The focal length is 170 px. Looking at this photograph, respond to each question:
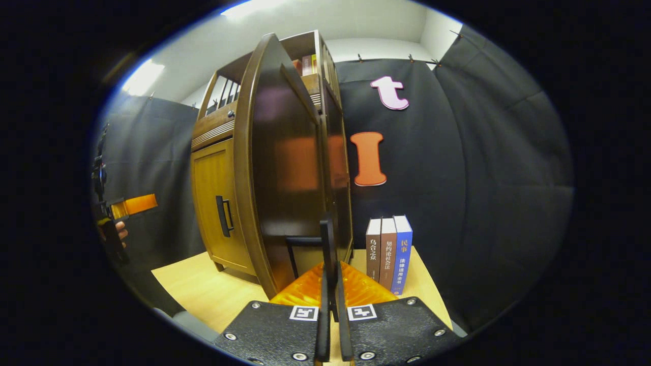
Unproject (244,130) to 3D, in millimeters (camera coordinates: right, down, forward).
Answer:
(-60, -47, 101)

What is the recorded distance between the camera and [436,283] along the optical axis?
2.396ft

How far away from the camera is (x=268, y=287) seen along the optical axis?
0.368 ft

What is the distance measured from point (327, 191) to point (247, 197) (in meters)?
0.270

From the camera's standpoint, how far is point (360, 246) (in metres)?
0.865

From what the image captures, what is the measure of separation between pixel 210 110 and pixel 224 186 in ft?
4.600

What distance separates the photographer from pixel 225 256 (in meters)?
0.510

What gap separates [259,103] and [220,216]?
46.0cm

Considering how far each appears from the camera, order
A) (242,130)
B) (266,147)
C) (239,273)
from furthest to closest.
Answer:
(239,273), (266,147), (242,130)

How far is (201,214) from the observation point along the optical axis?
50.1 cm

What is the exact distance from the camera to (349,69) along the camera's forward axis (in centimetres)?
79.7

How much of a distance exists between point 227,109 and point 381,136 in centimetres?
73.5

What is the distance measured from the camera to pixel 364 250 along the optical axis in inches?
30.59

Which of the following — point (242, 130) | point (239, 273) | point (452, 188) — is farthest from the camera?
point (452, 188)

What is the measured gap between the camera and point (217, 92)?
1122 millimetres

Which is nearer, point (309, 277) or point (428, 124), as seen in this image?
point (309, 277)

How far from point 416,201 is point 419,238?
0.247 metres

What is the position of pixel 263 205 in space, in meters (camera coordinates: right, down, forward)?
(-0.050, 0.016, 0.120)

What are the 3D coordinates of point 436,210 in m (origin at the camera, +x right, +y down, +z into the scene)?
(0.604, 0.145, 0.750)

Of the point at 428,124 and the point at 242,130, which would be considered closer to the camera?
the point at 242,130

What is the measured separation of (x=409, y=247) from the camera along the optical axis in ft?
1.189

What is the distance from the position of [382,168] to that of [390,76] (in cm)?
70.0
